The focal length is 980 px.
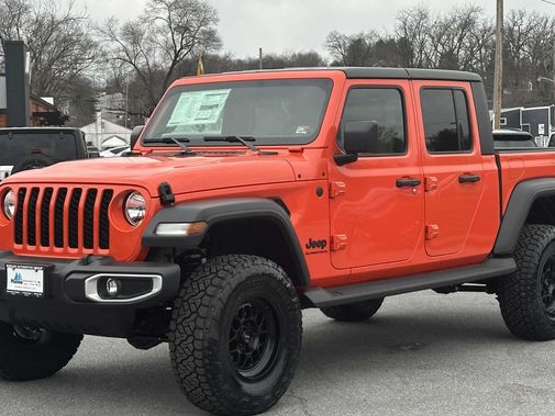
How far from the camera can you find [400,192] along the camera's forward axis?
6.32 metres

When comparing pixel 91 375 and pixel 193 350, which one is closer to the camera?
pixel 193 350

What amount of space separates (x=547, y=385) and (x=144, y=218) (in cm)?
272

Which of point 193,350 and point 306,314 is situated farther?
point 306,314

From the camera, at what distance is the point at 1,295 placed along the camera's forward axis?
5.30 metres

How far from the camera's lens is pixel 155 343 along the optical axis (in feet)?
18.1

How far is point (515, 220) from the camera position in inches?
284

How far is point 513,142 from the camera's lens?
1435 centimetres

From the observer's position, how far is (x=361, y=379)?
6.22m

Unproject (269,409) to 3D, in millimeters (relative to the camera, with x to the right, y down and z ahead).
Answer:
(-42, 1112, 5417)

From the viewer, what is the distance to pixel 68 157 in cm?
1604

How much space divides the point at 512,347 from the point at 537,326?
0.25 meters

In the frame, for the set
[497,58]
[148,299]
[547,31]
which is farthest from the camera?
[547,31]

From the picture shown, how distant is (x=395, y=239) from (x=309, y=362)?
1105mm

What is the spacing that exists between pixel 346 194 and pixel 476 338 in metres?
2.31

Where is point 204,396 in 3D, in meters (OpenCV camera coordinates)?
(-0.37, 0.97, 5.05)

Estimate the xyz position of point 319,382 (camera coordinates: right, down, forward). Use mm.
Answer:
(260, 1087, 6123)

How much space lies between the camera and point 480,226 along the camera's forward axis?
6.99 meters

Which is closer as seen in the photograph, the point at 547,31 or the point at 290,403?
the point at 290,403

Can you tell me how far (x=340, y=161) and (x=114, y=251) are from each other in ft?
5.20

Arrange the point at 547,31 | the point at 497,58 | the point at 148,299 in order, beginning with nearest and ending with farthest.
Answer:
the point at 148,299 → the point at 497,58 → the point at 547,31

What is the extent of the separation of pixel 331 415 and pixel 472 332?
2930 mm

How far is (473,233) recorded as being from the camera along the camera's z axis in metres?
6.93
